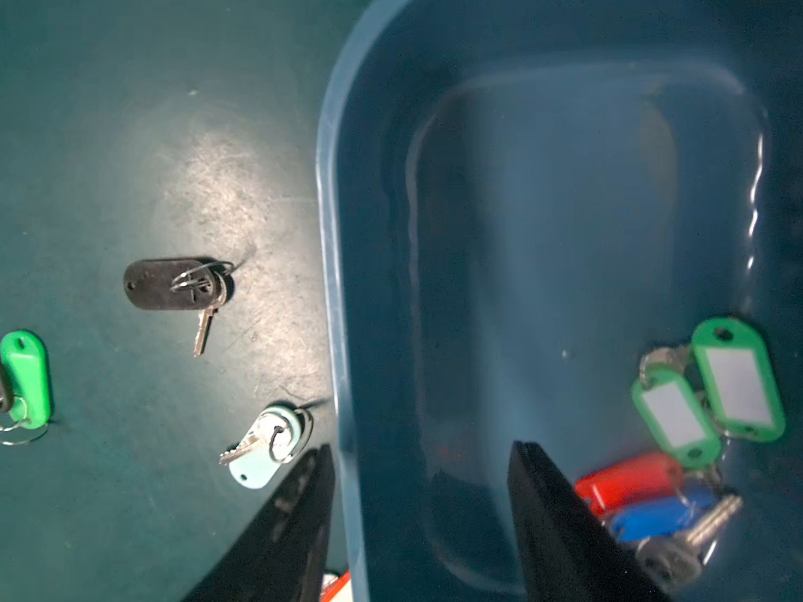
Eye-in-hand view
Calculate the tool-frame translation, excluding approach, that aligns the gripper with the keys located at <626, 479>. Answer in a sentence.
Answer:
The gripper should go 9.1 cm to the right and 6.3 cm down.
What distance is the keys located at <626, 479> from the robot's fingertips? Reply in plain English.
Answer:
Straight-line range from the fingertips to the keys located at <626, 479>: 12.0 cm.
